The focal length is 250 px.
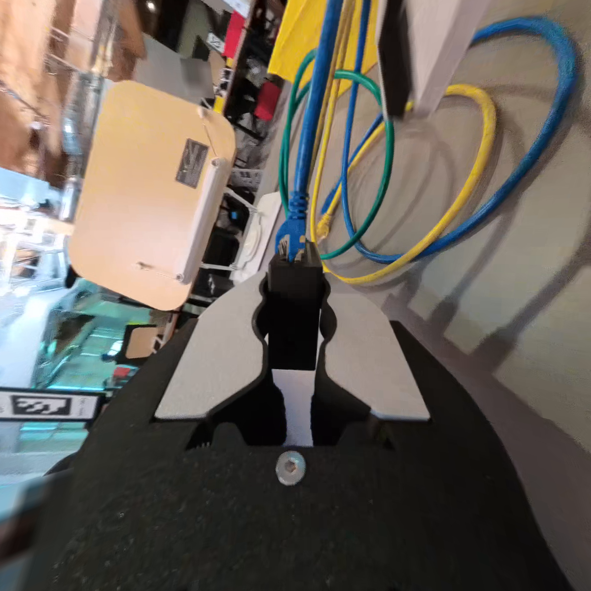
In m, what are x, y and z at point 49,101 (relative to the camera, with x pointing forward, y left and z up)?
(3.954, 3.919, 3.100)

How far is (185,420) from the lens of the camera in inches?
2.41

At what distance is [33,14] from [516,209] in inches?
240.23

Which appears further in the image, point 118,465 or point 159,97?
point 159,97

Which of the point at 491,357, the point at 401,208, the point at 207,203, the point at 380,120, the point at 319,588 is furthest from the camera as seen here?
the point at 207,203

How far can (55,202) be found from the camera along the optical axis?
4.190m

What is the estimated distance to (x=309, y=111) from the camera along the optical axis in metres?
0.098

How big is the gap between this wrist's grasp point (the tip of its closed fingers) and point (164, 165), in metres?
0.400

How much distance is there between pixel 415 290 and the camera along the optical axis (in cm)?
17.6

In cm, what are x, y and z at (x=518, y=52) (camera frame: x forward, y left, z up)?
(15.4, -13.8, 15.0)

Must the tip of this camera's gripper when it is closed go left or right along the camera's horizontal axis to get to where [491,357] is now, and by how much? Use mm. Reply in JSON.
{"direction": "right", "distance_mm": 102}

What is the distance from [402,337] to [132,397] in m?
0.083

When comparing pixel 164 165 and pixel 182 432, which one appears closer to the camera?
pixel 182 432

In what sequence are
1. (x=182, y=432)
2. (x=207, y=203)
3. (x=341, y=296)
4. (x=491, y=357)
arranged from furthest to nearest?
(x=207, y=203) > (x=491, y=357) > (x=341, y=296) > (x=182, y=432)

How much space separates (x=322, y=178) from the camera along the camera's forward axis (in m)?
0.348

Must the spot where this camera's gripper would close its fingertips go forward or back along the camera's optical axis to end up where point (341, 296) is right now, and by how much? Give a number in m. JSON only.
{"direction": "back", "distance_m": 0.038}

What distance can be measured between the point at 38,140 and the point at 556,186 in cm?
661.5

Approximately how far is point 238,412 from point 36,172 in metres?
5.850

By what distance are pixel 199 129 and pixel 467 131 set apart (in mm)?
386

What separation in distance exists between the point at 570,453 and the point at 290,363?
0.382ft

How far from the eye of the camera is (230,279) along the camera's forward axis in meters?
0.655

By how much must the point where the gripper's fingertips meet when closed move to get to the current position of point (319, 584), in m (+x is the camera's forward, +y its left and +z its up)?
(-0.106, -0.005, -0.053)

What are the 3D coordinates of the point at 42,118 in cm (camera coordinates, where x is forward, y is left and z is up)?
(354.6, 362.1, 252.5)

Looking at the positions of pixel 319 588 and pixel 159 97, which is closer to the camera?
pixel 319 588

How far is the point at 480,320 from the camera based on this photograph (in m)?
0.136

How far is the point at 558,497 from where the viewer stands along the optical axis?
97 mm

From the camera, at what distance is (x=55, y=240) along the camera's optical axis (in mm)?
4221
